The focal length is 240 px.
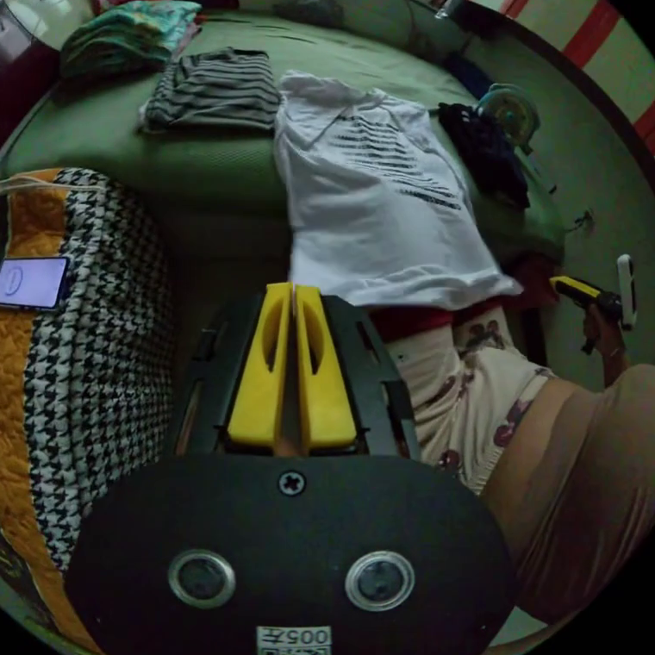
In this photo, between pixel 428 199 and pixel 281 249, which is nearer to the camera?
pixel 428 199

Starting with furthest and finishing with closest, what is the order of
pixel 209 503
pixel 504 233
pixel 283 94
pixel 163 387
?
pixel 504 233
pixel 163 387
pixel 283 94
pixel 209 503

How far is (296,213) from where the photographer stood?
0.475m

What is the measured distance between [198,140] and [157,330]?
0.476 m

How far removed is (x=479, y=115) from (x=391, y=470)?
1.012 metres

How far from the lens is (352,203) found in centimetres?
44.0

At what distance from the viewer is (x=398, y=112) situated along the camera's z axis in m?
0.579

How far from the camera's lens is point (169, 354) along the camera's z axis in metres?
0.654

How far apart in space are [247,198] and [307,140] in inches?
7.89

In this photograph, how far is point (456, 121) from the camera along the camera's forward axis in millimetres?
590

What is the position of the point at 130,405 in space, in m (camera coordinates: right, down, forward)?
(-0.408, 0.180, 0.393)

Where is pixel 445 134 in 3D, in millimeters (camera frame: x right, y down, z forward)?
(456, -678, 650)

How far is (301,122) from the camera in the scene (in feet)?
1.467

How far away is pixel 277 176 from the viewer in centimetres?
43.8

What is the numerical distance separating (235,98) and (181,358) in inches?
30.25

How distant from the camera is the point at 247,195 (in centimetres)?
44.5

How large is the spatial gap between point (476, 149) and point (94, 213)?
1.029 metres

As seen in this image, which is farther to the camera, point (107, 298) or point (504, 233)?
point (504, 233)

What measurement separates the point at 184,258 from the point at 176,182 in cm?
40.1

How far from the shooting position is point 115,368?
358 mm

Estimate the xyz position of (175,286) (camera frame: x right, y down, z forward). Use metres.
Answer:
(-0.507, -0.129, 0.699)

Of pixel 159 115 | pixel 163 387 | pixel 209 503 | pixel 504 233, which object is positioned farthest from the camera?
pixel 504 233

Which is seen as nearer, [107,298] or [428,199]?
[107,298]
